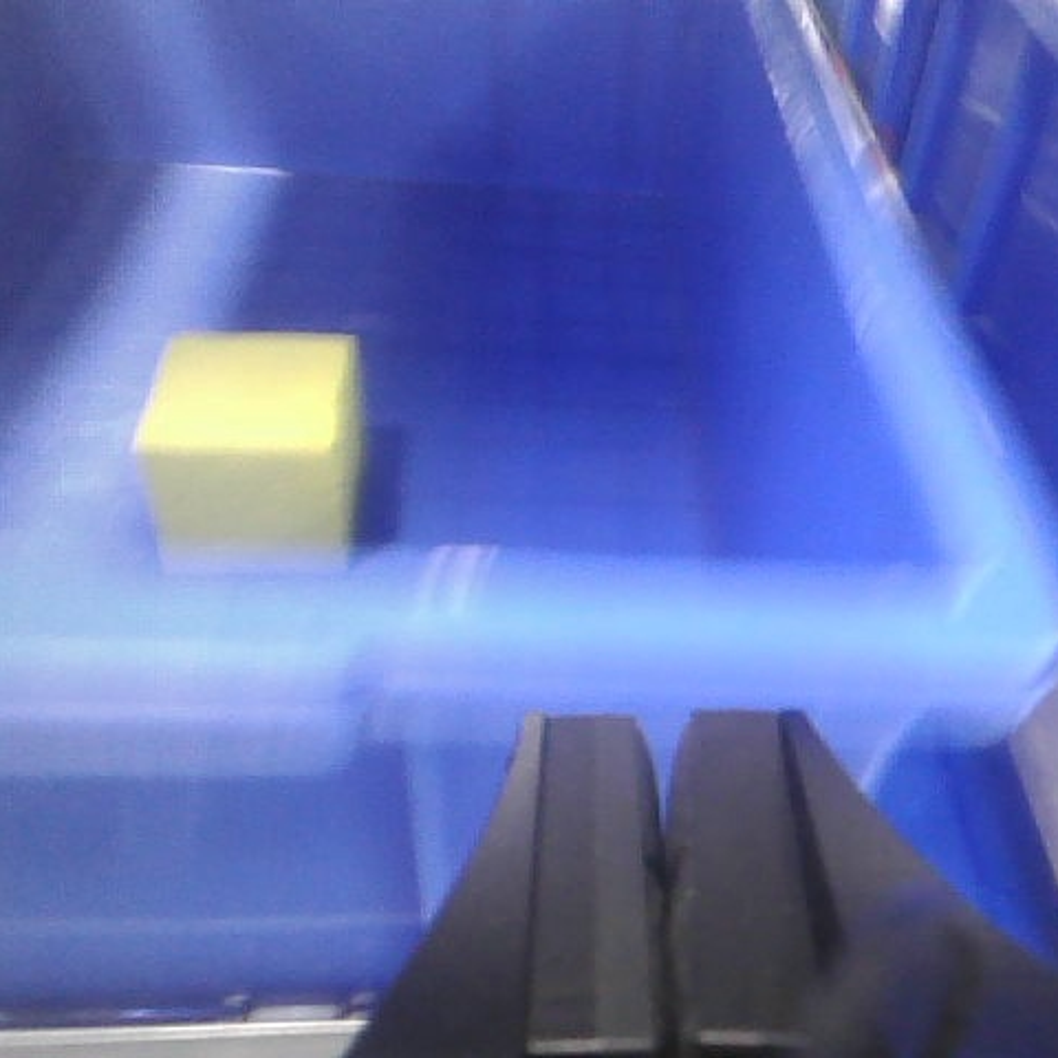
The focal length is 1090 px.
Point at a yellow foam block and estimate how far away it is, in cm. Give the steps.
Position in the image: (247, 441)
Opposite edges: (133, 449), (360, 449)
Apparent span = 360 - 133 = 227 px
Physical span ≈ 7.2 cm
Depth = focal length * physical span / apparent span = 1090 * 7.2 / 227 = 34.6 cm
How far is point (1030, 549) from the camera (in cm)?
19.8
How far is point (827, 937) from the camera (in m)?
0.079
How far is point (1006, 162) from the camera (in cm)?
45.7
